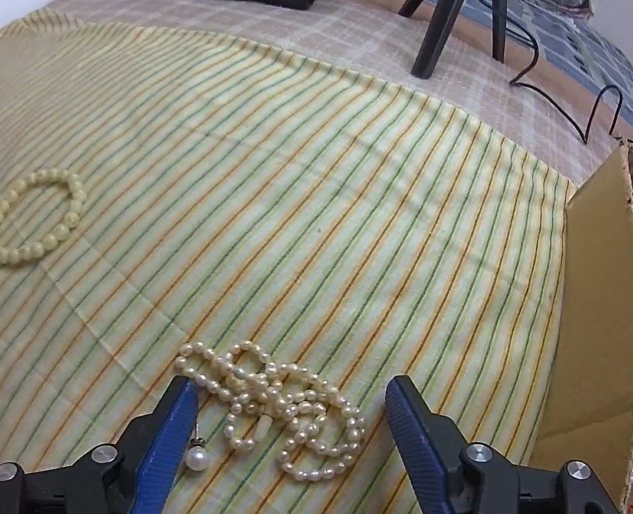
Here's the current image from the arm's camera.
- Estimate depth: pixel [177, 333].
A. 25 cm
B. 6 cm
C. 51 cm
D. 12 cm
- D
- For this image, determine the depth of pixel [243, 36].
A. 41 cm
B. 69 cm
C. 24 cm
D. 119 cm
- C
- Camera-to-pixel [160, 290] range?
A. 39 cm
B. 22 cm
C. 13 cm
- C
